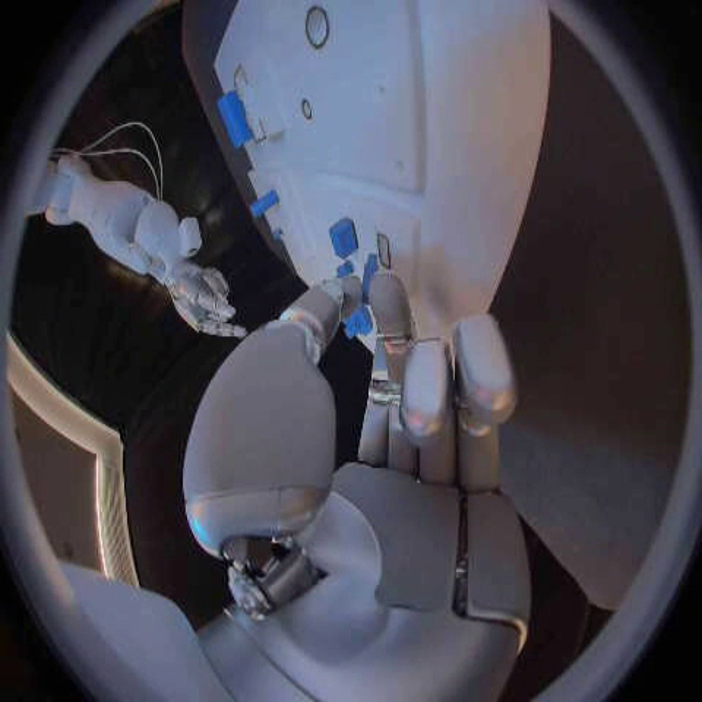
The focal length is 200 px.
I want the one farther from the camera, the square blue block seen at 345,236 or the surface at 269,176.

The surface at 269,176

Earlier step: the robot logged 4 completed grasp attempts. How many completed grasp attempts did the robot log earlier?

The robot logged 4 completed grasp attempts.

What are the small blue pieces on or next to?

The small blue pieces are on or along the edge of the large white surface.

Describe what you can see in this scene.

A large grey robot hand reaches toward a white surface that has several small blue pieces on it. Another white robot hand and arm can be seen on the left against a dark background. The whole view is framed by a round, dark border.

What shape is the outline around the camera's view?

Round, like a circle

